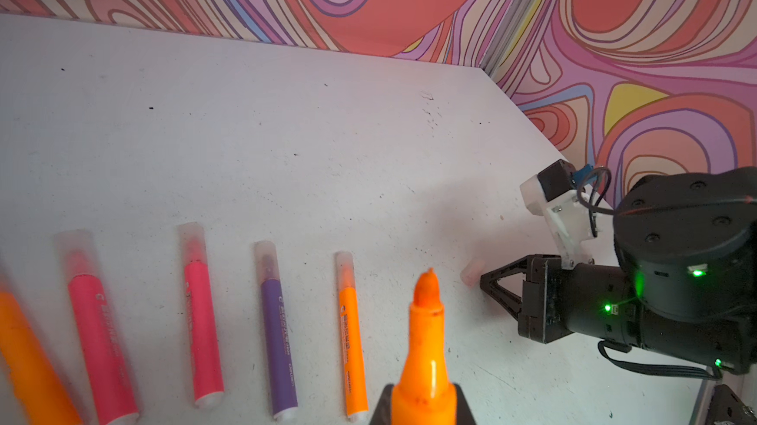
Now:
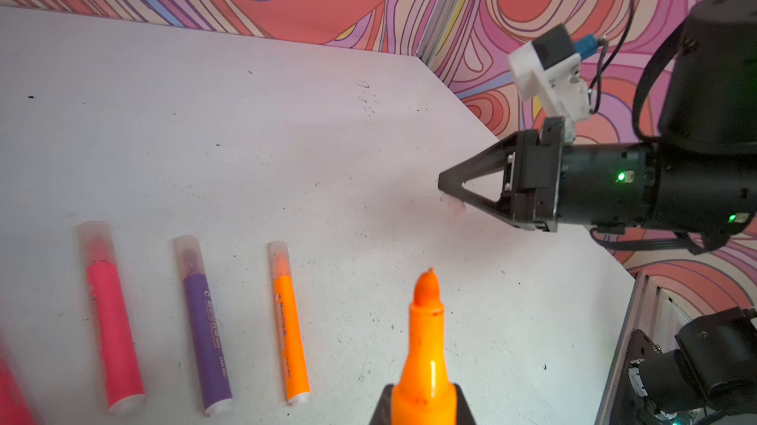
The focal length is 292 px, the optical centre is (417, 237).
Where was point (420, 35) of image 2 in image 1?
[485, 47]
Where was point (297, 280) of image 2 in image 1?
[359, 292]
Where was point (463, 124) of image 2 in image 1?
[525, 139]
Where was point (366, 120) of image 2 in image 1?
[429, 132]
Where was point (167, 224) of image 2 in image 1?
[249, 228]
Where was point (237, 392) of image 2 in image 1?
[302, 401]
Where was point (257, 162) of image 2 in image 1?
[328, 172]
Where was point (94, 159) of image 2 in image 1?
[195, 164]
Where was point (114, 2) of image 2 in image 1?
[217, 22]
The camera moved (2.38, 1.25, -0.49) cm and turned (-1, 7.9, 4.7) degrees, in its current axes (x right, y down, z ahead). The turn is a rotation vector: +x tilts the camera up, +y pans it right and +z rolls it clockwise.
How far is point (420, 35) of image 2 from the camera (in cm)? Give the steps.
In image 1: (485, 47)
Lens distortion: small, but non-square pixels can throw off triangulation
Depth ≈ 76.0 cm
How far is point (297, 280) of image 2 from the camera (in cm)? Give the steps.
In image 1: (359, 292)
Lens distortion: small
With the camera's turn undone = (359, 292) rotated by (1, -7.9, -4.7) degrees = (321, 295)
Parallax in x = 321 − 297 = 24 px
Pixels from centre = 321 − 417 = -96 px
Depth = (focal length × move right − pixels from centre × move ahead) ÷ parallax = (292 × 2.38 − (-96) × (-0.49)) ÷ 24 = (694.96 − 47.04) ÷ 24 = 647.92 ÷ 24 = 27.0 cm
